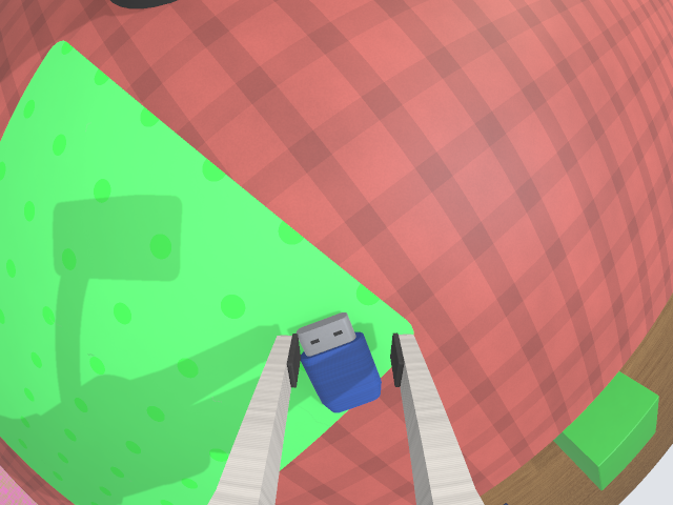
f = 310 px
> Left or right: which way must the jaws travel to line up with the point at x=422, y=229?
Right.
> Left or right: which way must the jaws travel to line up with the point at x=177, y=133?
Left.
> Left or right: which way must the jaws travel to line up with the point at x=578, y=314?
Right.
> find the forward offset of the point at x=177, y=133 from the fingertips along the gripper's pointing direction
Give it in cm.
3.1 centimetres.
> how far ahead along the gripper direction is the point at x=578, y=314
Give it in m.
0.026 metres.
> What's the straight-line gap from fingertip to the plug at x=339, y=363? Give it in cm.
1.0 centimetres.
